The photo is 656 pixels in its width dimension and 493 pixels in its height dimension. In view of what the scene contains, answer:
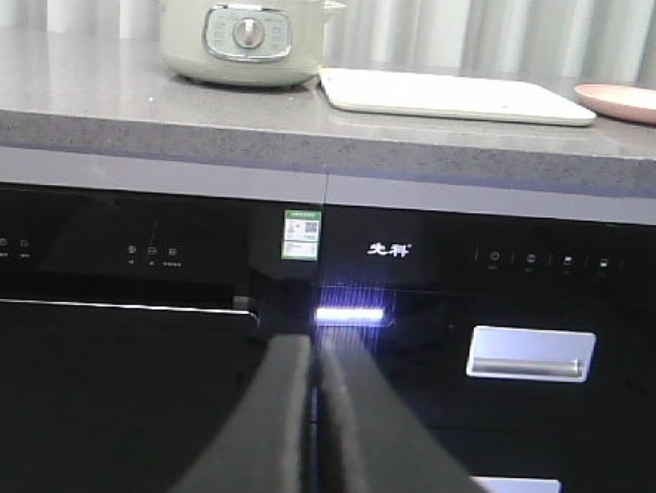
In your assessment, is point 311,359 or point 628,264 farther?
point 628,264

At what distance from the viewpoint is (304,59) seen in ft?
3.34

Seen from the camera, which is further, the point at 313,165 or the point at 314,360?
the point at 313,165

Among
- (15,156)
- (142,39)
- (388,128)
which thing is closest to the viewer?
(15,156)

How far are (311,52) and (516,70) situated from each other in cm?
57.8

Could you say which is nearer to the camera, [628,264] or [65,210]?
[65,210]

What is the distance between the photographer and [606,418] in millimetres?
1022

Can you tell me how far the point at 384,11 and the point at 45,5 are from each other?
64.8 centimetres

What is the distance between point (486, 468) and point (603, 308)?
27.6 centimetres

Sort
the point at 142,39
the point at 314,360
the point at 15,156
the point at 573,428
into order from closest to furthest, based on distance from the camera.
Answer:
1. the point at 314,360
2. the point at 15,156
3. the point at 573,428
4. the point at 142,39

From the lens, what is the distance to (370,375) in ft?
0.33

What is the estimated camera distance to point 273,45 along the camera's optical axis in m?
0.97

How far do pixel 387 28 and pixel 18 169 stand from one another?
0.81 meters

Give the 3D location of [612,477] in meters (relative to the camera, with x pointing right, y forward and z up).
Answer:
(0.393, 1.063, -0.319)

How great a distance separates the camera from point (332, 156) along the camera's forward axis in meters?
0.84

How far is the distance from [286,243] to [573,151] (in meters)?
0.35

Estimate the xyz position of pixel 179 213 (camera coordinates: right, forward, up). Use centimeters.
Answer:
(-17.5, 86.3, 3.8)

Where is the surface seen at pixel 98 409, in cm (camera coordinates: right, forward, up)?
(-29.2, 94.8, -20.6)

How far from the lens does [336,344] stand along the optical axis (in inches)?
4.42

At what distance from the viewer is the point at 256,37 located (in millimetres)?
955

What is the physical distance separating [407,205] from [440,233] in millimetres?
56

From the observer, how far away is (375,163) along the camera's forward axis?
84.4 centimetres

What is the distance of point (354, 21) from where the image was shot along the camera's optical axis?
142.0 cm
